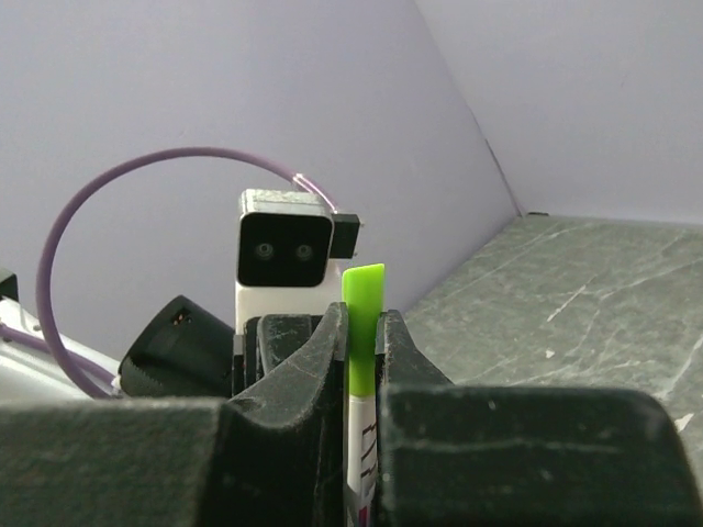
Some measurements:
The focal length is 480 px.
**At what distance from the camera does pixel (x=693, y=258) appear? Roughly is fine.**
I'd say 0.57m.

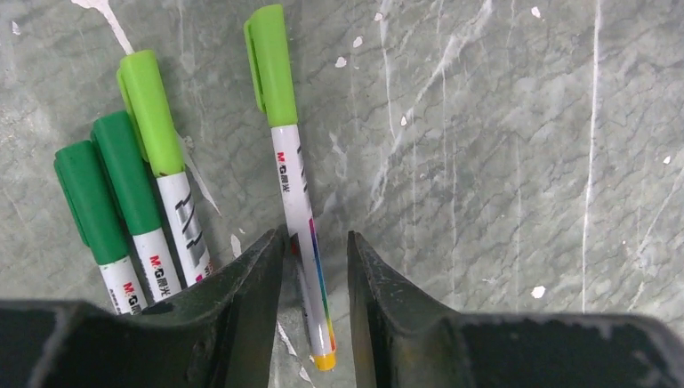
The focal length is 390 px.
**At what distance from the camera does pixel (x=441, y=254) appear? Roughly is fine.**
I'd say 0.17m.

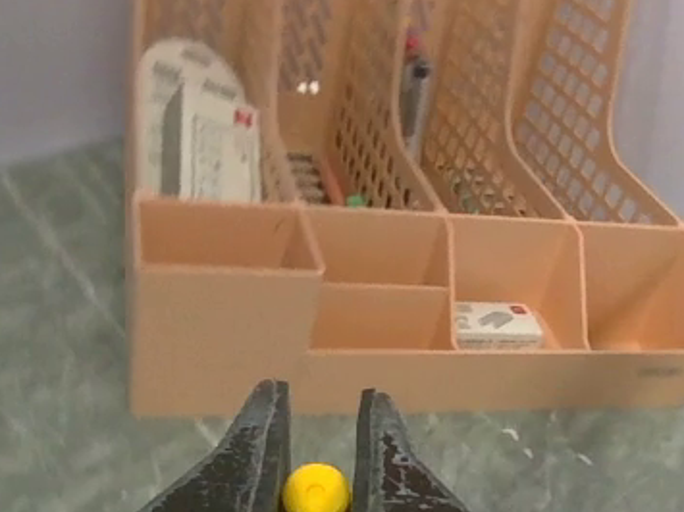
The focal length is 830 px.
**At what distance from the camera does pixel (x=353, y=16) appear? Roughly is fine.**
I'd say 0.63m.

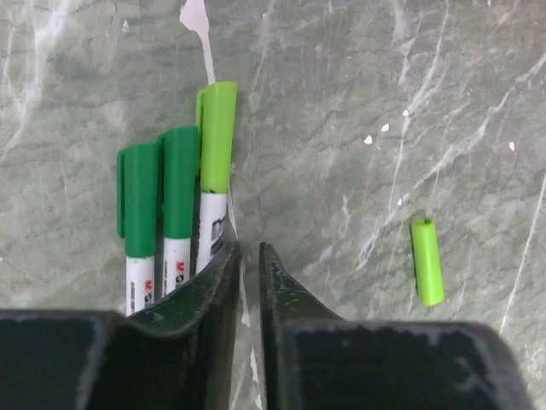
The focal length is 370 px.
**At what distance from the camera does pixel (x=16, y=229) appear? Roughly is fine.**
I'd say 0.13m.

